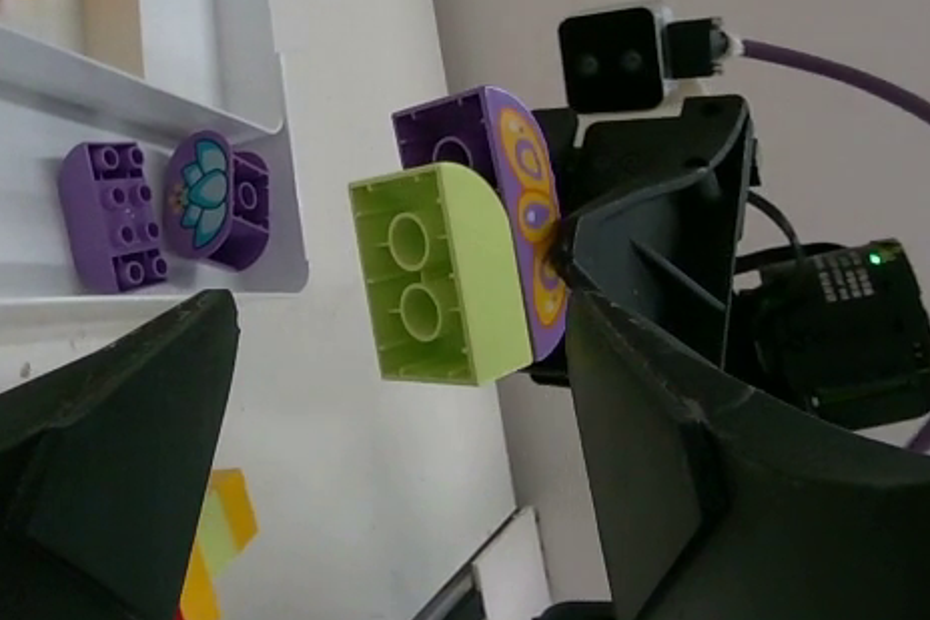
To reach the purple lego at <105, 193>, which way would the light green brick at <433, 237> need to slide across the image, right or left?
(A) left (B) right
(A)
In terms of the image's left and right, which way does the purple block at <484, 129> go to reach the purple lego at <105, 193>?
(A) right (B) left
(B)
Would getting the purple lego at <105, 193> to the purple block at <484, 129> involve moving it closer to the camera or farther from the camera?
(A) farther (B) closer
(B)
